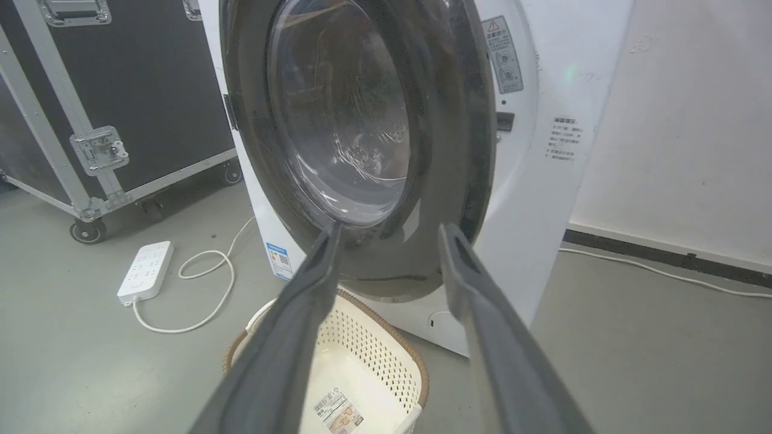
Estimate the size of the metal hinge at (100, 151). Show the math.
Actual size: about 12.3 cm
Edges: (92, 130), (107, 169)
Size in pixels = sqrt((107 - 92)^2 + (169 - 130)^2) = 42 px
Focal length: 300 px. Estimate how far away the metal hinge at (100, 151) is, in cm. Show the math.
Depth = focal length * actual size / size in pixels = 300 * 12.3 / 42 = 87.9 cm
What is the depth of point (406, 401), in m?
0.498
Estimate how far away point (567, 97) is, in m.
0.300
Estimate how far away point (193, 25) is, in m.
1.034
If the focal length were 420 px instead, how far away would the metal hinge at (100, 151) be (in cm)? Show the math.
Depth = focal length * actual size / size in pixels = 420 * 12.3 / 42 = 123.0 cm
